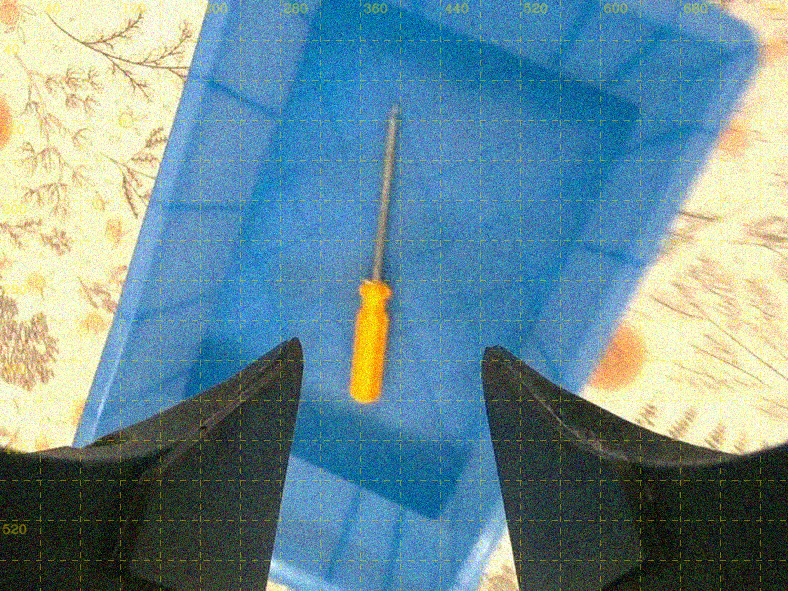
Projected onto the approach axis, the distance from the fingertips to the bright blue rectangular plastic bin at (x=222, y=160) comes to 11.8 cm.
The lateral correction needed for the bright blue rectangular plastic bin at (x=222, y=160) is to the left.
